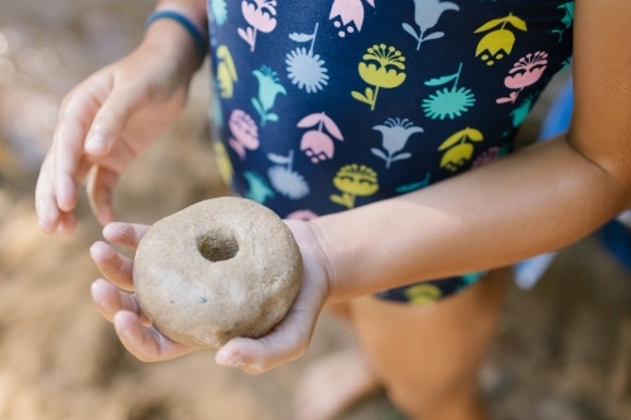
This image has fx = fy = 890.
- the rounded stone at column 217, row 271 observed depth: 44cm
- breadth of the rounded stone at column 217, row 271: 8cm
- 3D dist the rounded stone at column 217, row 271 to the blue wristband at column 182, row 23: 21cm
